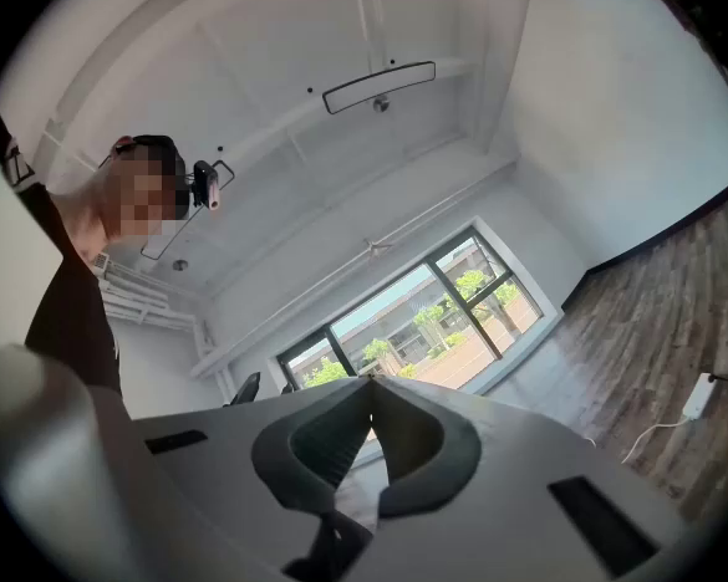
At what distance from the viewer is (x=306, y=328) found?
7.553 ft

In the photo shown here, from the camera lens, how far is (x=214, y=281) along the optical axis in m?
2.581

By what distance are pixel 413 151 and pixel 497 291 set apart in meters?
2.467

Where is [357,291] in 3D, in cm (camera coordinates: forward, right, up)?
(225.3, -7.5, -0.9)

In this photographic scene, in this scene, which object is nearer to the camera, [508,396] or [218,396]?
[508,396]

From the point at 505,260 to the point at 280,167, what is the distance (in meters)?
3.091

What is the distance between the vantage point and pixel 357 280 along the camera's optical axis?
7.496 feet

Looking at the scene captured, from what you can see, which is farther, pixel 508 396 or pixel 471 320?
pixel 471 320

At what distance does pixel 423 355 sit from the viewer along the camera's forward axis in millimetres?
2271

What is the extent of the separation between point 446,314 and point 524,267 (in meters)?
1.177

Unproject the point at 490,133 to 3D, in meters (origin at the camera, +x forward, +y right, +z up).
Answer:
(1.944, 1.882, 2.351)

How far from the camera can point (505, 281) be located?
87.50 inches

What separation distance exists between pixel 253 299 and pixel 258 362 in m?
0.882

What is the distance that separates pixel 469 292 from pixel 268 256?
9.442ft

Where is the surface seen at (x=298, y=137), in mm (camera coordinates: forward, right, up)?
(1652, -739, 1677)

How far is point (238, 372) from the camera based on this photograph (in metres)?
2.369

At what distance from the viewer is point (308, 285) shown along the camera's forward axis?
1908 mm

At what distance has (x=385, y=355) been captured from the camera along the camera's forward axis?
236.1 centimetres

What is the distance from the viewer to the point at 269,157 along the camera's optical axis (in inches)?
66.18

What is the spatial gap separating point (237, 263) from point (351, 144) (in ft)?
7.713
